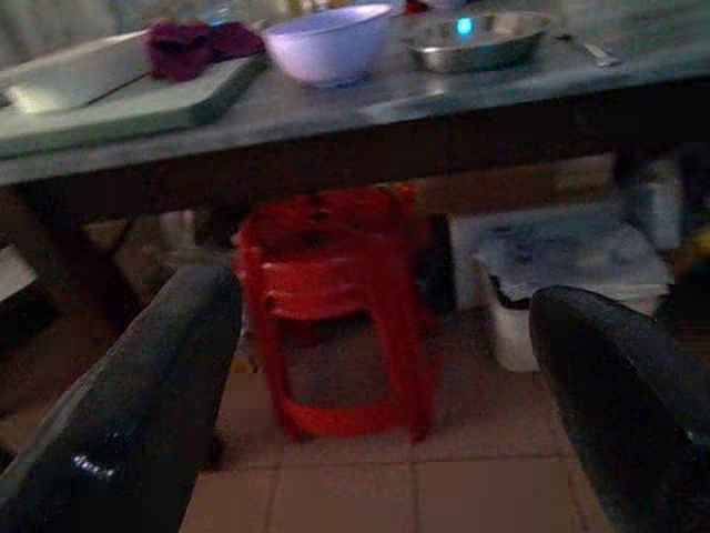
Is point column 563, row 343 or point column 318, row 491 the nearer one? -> point column 563, row 343
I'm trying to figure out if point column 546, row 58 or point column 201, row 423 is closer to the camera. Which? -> point column 201, row 423
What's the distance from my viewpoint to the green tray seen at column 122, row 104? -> 52.0 centimeters
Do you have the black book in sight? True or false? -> false
